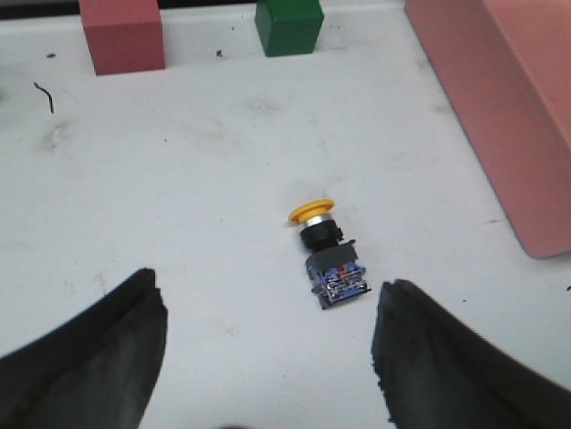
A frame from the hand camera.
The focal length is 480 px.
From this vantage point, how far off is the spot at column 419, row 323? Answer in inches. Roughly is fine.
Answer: 4 inches.
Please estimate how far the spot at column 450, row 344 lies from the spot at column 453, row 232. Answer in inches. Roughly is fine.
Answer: 14 inches.
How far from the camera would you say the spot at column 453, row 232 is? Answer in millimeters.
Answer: 410 millimeters.
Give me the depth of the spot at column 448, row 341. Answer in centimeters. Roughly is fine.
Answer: 9 centimeters.
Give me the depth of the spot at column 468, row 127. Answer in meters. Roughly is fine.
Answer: 0.44 meters.
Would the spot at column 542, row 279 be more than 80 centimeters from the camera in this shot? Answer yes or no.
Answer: No.
